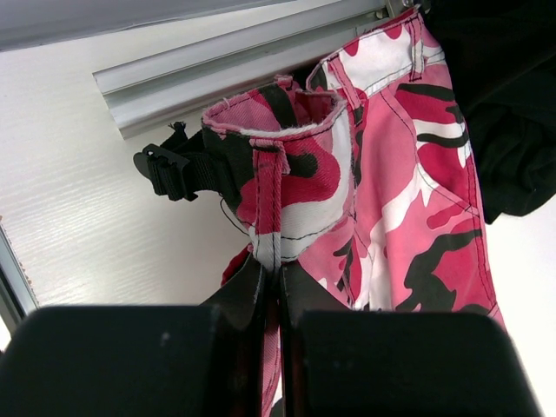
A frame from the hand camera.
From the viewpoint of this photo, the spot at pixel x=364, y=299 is 28.4 cm away.
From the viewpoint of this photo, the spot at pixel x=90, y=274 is 24.9 cm away.
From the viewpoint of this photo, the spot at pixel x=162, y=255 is 26.6 cm away.
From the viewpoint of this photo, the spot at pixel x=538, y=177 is 38.6 cm away.
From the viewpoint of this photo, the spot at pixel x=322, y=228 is 12.3 cm away.
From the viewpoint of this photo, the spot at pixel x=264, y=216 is 10.9 cm away.
